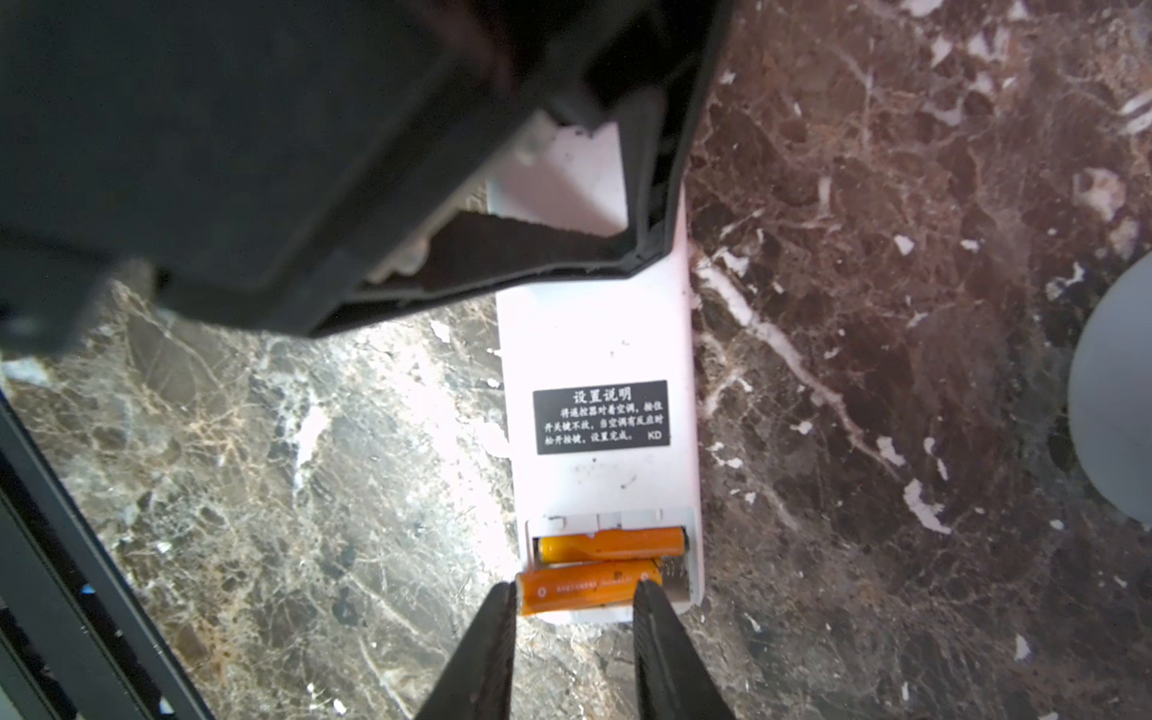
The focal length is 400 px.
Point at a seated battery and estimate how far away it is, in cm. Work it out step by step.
Location: (654, 541)
Edges: (537, 549), (685, 540)
Size in pixels = sqrt((685 - 537)**2 + (549 - 540)**2) = 148 px
Real size ~ 4.2 cm
Distance = focal length * real size / size in pixels = 400 * 4.2 / 148 = 11.4 cm
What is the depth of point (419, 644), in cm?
13.9
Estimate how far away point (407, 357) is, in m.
0.129
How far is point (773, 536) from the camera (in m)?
0.133
